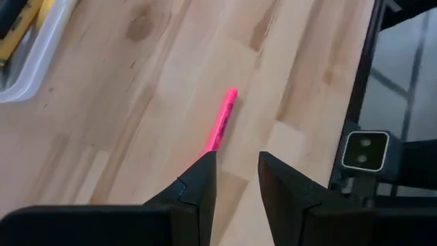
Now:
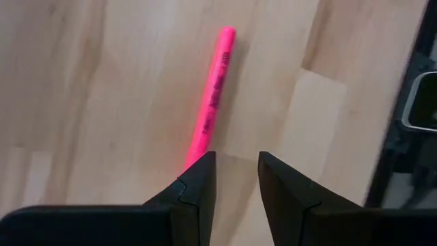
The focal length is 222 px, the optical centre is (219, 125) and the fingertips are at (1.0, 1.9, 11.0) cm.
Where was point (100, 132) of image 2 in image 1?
[143, 145]
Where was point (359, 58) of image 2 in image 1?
[313, 117]
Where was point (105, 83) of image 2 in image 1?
[153, 113]
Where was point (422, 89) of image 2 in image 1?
[351, 142]
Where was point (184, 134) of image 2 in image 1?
[197, 153]
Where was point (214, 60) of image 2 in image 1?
[222, 107]
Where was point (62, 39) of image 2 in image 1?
[133, 84]
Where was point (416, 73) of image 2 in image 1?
[348, 132]
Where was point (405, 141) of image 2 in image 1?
[343, 177]
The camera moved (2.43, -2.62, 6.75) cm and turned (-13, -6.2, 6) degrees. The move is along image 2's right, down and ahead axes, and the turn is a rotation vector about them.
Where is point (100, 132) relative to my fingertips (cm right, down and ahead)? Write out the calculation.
Same point in image 1: (143, 145)
Lens distortion: small
With the camera's turn undone = (143, 145) rotated by (13, 6.2, -6) degrees = (169, 101)
Parallax in x = 169 - 100 = 69 px
Pixels from centre = 169 - 219 = -50 px
Depth = (focal length * move right - pixels from centre * move ahead) / parallax = (222 * 2.43 - (-50) * 6.75) / 69 = (539.46 - (-337.5)) / 69 = 876.96 / 69 = 12.7 cm
Right of the camera = (x - centre x) * depth / focal length = (100 - 219) * 12.7 / 222 = -6.8 cm
Down from the camera = (y - centre y) * depth / focal length = (132 - 125) * 12.7 / 222 = 0.4 cm
Offset = (right, down, depth) - fingertips = (-6.8, 0.4, 12.7) - (1.0, 1.9, 11.0) = (-7.8, -1.5, 1.7) cm
Between the fingers? no
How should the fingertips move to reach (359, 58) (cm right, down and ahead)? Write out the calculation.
Same point in image 1: (313, 117)
Lens distortion: small, but the point shifts too little to triangulate reliably
Estimated depth ≈ 17.1 cm
Right of the camera ≈ 10.9 cm
Down from the camera ≈ -5.3 cm
Offset = (right, down, depth) - fingertips = (10.9, -5.3, 17.1) - (1.0, 1.9, 11.0) = (9.9, -7.2, 6.1) cm
Between the fingers? no
